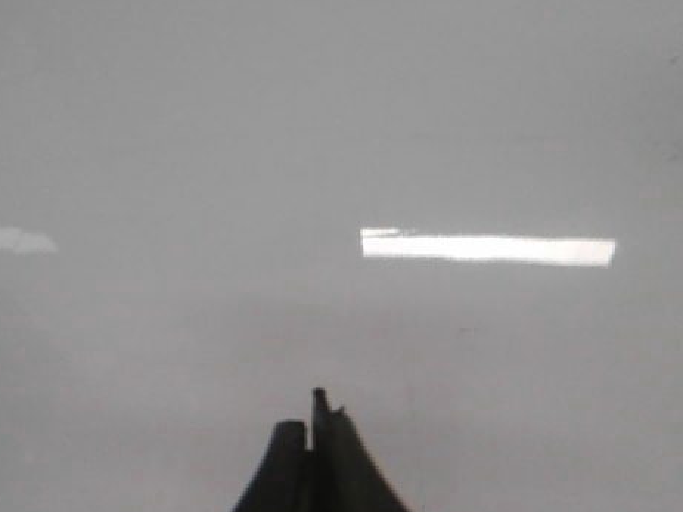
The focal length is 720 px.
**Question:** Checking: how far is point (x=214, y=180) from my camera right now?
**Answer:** 37.9 centimeters

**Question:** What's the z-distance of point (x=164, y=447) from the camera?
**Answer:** 37.3 centimeters

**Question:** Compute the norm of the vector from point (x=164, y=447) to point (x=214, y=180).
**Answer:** 14.2 centimeters

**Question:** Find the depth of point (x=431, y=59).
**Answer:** 36.7 centimeters

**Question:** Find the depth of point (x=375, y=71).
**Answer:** 37.1 centimeters

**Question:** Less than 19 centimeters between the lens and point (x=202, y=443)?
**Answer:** no

